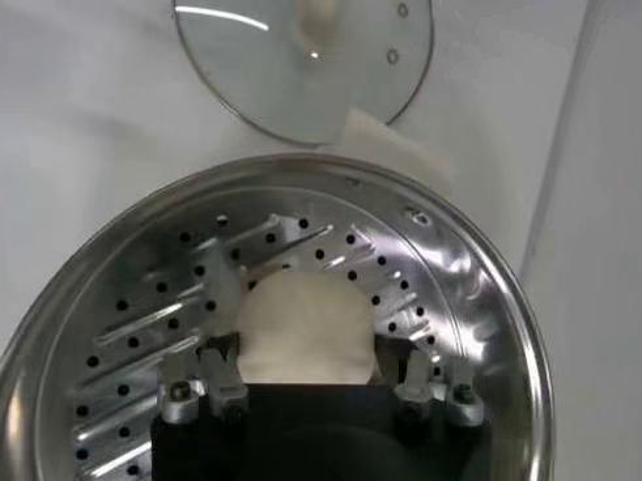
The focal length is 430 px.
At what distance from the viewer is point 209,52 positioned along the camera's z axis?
408 millimetres

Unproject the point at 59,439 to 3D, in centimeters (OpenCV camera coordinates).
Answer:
(-14.5, 11.0, 22.4)

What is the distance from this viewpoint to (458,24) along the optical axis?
0.51m

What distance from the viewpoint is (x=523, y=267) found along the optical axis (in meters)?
0.53

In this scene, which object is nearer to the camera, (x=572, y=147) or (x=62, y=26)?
(x=62, y=26)

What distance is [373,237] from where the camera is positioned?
298 mm

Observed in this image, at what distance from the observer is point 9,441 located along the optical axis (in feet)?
0.60

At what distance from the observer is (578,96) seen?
0.55m

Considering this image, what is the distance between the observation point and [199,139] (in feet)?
1.33

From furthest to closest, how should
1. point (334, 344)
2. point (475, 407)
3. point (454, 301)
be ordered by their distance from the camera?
point (454, 301) > point (334, 344) > point (475, 407)

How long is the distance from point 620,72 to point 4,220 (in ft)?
2.14

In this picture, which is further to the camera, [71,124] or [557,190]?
[557,190]

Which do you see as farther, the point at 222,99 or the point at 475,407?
the point at 222,99

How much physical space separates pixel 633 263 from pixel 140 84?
492mm

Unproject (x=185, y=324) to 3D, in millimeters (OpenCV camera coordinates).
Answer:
(-84, 52, 257)

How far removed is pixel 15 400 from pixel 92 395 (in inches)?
2.31

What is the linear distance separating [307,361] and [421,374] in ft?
0.21

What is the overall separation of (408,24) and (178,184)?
36.8 cm

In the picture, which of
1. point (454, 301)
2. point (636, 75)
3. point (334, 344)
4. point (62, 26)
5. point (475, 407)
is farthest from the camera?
point (636, 75)

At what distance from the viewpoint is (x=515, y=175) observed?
529 mm

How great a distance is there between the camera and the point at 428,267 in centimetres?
29.6

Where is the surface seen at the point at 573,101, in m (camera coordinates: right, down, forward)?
(0.312, -0.173, 0.555)

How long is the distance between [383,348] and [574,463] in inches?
12.92
